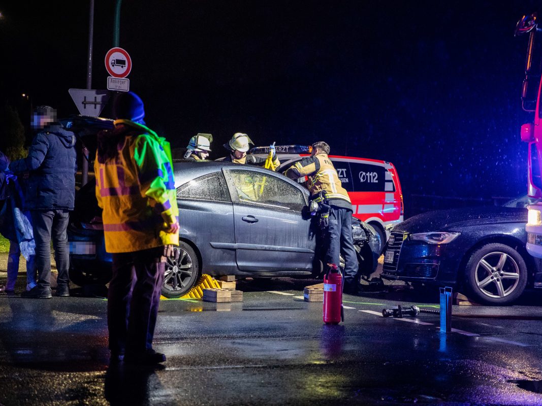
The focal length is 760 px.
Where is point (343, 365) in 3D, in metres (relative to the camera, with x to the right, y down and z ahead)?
(0.50, 1.11, 5.20)

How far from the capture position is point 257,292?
9.86m

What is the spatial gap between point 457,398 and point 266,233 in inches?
201

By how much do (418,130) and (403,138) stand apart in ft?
2.91

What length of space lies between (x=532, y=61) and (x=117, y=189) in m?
5.76

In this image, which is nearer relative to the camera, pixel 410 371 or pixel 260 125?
pixel 410 371

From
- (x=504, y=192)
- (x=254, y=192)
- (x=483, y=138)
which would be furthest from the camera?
(x=483, y=138)

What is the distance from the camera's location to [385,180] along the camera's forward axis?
14760 millimetres

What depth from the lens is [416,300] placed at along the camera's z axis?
9.45m

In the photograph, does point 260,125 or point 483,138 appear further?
point 260,125

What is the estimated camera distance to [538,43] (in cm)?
877

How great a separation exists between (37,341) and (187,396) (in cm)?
206

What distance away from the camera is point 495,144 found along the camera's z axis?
117ft

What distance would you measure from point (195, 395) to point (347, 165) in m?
10.6

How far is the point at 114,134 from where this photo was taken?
16.5ft

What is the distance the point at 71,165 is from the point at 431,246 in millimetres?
4300

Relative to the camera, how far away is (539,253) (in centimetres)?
866

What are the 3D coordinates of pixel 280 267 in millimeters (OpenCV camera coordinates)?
(113, 799, 9437)

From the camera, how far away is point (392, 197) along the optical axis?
14.8m

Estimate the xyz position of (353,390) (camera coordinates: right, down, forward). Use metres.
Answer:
(0.49, 1.10, 4.50)

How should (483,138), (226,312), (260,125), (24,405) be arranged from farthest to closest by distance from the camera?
(260,125), (483,138), (226,312), (24,405)

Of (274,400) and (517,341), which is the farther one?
(517,341)

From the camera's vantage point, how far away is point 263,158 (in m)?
11.8
